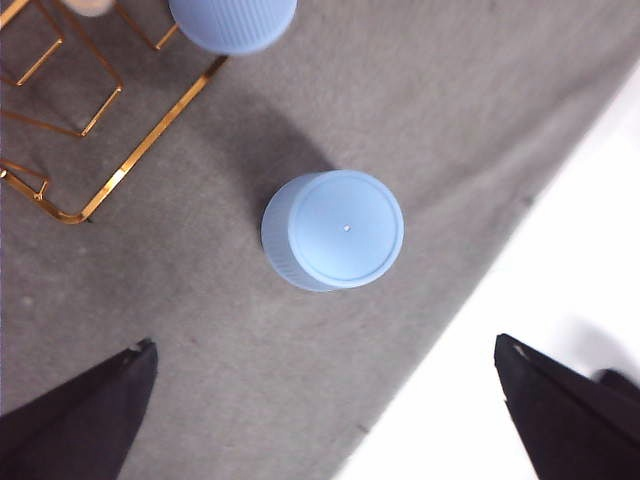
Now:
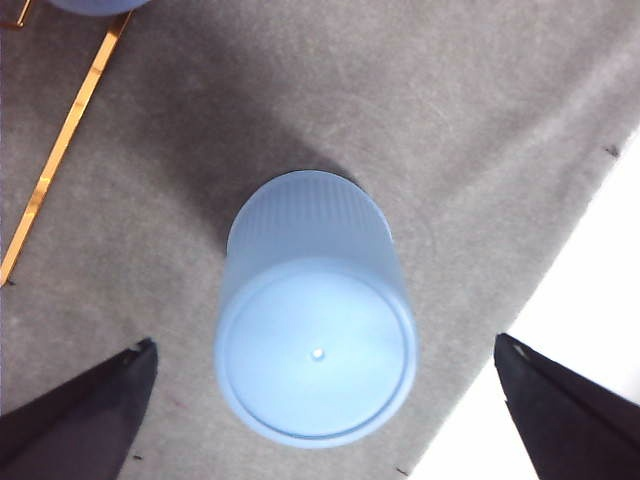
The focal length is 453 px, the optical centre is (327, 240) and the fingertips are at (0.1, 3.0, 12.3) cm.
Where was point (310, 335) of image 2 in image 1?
[344, 215]
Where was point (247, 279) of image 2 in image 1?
[310, 179]
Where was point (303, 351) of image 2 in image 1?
[339, 224]
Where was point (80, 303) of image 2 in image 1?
[138, 245]
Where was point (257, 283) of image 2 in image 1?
[317, 181]
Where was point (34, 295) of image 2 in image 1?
[104, 233]
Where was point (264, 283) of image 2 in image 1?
[321, 181]
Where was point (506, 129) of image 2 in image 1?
[459, 174]
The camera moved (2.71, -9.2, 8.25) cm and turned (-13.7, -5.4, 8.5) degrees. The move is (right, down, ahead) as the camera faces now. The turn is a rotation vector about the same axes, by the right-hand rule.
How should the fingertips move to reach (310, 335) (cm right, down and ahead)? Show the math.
In image 1: (344, 215)
Lens distortion: small
With the camera's turn undone = (344, 215) rotated by (13.7, 5.4, -8.5) degrees = (376, 97)
Shift in y = 97 - 335 = -238 px
Pixels from centre = 97 - 240 = -143 px
Depth = (focal length * move down - pixels from centre * move ahead) / shift = (453 * (-9.2) - (-143) * 8.25) / (-238) = (-4167.6 - (-1179.75)) / (-238) = -2987.85 / (-238) = 12.6 cm
Right of the camera = (x - centre x) * depth / focal length = (310 - 327) * 12.6 / 453 = -0.5 cm
Down from the camera = (y - centre y) * depth / focal length = (335 - 240) * 12.6 / 453 = 2.6 cm
Offset = (right, down, depth) - fingertips = (-0.5, 2.6, 12.6) - (0.1, 3.0, 12.3) = (-0.6, -0.4, 0.3) cm
If I closed now, would that point be between the fingertips? yes
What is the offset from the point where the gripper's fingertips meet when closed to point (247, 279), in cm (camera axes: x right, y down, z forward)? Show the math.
In image 1: (310, 179)
Lens distortion: small
With the camera's turn undone = (310, 179) rotated by (13.7, 5.4, -8.5) degrees = (335, 63)
Shift in y = 63 - 279 = -216 px
Pixels from centre = 63 - 240 = -177 px
Depth = (focal length * move down - pixels from centre * move ahead) / shift = (453 * (-9.2) - (-177) * 8.25) / (-216) = (-4167.6 - (-1460.25)) / (-216) = -2707.35 / (-216) = 12.5 cm
Right of the camera = (x - centre x) * depth / focal length = (247 - 327) * 12.5 / 453 = -2.2 cm
Down from the camera = (y - centre y) * depth / focal length = (279 - 240) * 12.5 / 453 = 1.1 cm
Offset = (right, down, depth) - fingertips = (-2.2, 1.1, 12.5) - (0.1, 3.0, 12.3) = (-2.3, -1.9, 0.2) cm
If I closed now, would that point be between the fingertips? maybe
